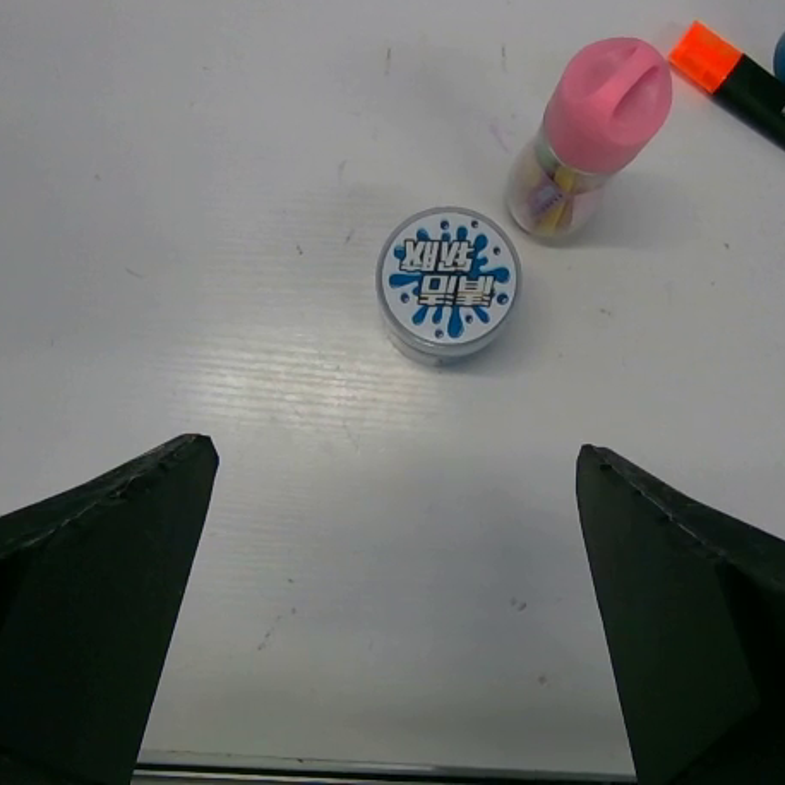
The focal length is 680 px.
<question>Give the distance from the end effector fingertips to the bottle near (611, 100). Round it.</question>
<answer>0.16m, roughly.</answer>
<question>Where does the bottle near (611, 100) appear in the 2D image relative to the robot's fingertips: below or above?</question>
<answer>The bottle near (611, 100) appears above the robot's fingertips in the 2D image.</answer>
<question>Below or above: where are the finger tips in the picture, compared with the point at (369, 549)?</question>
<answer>The finger tips appear above the point at (369, 549) in the picture.</answer>
